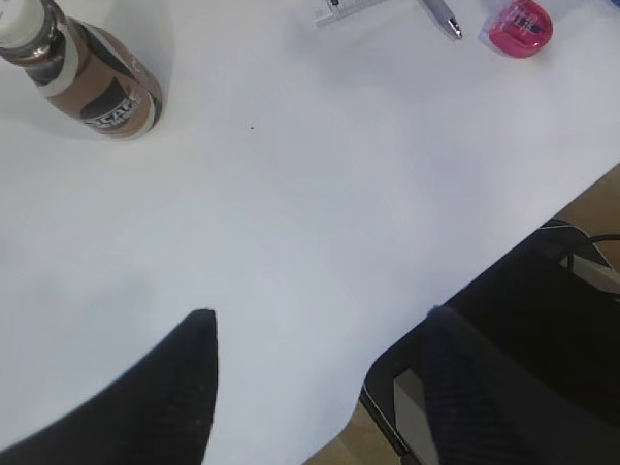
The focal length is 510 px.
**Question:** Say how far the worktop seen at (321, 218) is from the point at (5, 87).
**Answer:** Just about 26.3 cm.

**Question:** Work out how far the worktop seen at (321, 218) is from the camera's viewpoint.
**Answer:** I'd estimate 38.4 cm.

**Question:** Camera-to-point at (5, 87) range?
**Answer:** It's about 39.0 cm away.

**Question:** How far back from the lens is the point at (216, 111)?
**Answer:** It's 38.8 cm away.

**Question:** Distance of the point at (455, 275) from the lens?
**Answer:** 38.2 cm from the camera.

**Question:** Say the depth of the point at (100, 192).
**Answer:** Depth: 38.6 cm.

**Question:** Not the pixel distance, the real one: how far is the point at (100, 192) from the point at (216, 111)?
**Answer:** Around 10.7 cm.

